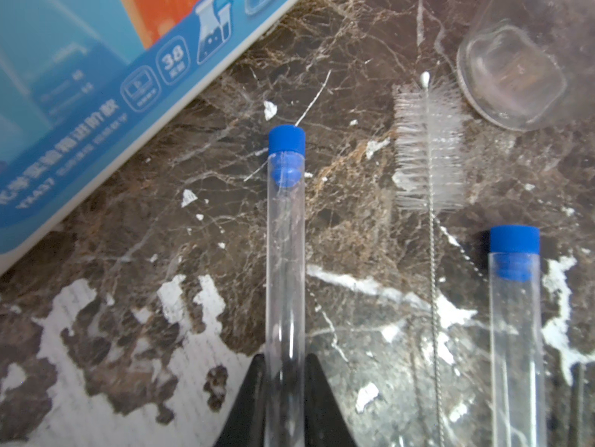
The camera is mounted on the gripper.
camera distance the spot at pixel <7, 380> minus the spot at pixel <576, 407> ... -2.6 centimeters
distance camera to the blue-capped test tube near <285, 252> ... 9.5 centimeters
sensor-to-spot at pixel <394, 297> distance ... 11.0 centimeters
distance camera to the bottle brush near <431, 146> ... 12.3 centimeters
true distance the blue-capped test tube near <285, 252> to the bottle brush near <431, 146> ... 8.5 centimeters
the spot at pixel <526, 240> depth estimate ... 10.5 centimeters
